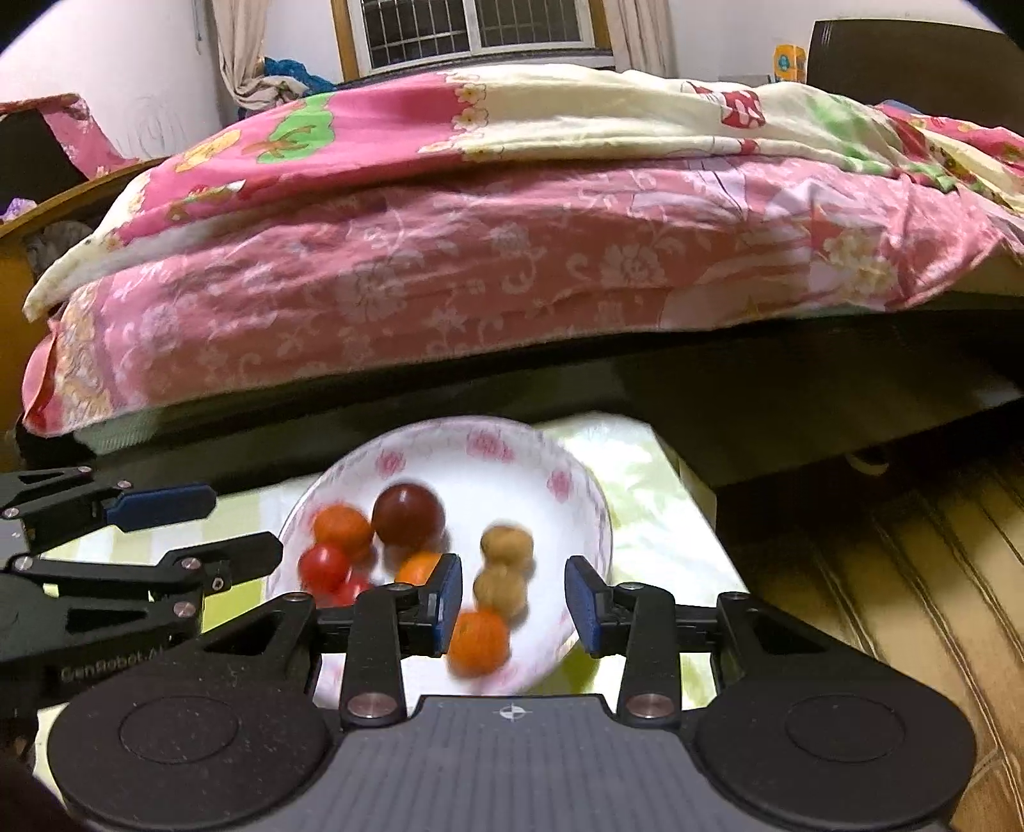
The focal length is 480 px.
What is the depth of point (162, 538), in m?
0.289
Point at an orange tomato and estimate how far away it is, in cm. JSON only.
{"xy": [339, 524], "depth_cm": 24.7}
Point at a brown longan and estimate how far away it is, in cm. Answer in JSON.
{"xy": [503, 544], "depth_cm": 23.0}
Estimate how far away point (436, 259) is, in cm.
26.5
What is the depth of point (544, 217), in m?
0.260
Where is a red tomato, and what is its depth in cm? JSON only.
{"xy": [325, 564], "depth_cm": 22.5}
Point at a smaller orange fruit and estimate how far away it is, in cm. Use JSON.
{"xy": [478, 648], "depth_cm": 19.1}
